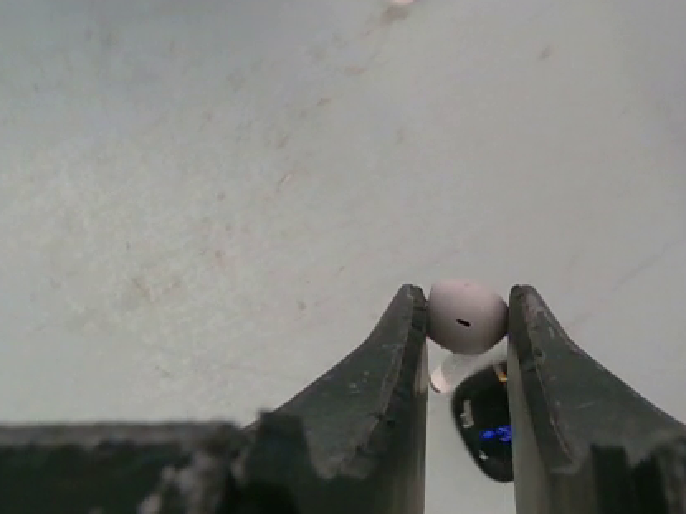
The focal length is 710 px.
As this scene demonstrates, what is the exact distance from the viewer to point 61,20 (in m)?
0.33

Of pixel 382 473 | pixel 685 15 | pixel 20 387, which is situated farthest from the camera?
pixel 20 387

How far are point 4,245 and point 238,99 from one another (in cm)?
12.0

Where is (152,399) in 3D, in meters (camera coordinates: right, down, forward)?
(-0.083, 0.064, 0.348)

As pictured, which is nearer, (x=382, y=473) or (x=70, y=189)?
(x=382, y=473)

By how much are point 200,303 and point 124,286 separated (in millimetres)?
34

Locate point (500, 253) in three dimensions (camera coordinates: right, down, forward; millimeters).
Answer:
(74, -1, 329)

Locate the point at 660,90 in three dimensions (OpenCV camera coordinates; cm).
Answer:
(15.0, -7.9, 31.4)

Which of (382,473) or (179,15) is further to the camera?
(179,15)

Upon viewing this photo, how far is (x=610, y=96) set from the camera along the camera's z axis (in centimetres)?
31.6

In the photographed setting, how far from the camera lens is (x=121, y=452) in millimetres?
37

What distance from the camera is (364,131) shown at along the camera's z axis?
0.33m

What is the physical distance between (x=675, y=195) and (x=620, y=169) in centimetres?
3.0

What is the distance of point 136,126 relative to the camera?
331mm

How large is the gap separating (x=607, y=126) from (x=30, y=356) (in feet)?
0.93

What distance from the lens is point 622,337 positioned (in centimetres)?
33.1

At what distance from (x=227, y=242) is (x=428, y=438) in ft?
0.43

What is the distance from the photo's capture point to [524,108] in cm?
31.9

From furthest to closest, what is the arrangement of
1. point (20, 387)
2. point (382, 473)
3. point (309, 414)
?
1. point (20, 387)
2. point (309, 414)
3. point (382, 473)

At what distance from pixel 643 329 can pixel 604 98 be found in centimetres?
11.4

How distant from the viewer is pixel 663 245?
0.32 metres

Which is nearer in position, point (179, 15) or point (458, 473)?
point (179, 15)

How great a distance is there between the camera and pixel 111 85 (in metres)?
0.33
